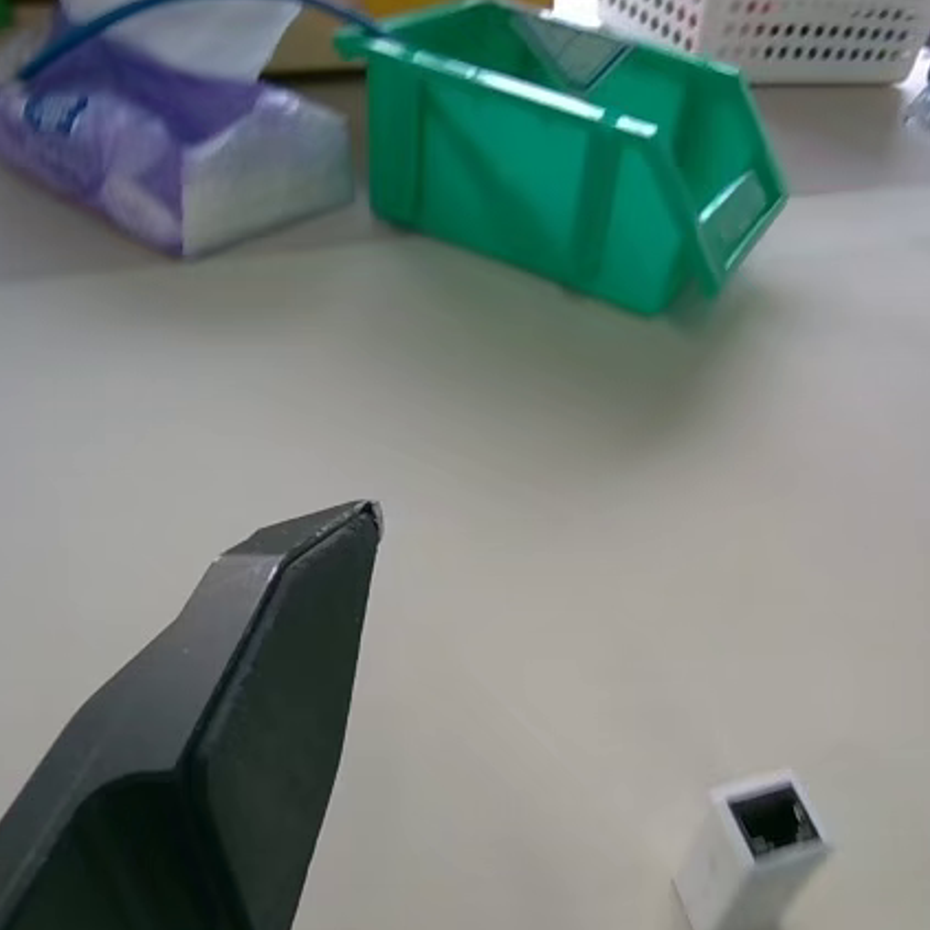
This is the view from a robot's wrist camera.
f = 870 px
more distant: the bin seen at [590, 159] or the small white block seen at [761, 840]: The bin.
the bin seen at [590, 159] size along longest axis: 18 centimetres.
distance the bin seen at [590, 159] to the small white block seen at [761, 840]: 25 centimetres.
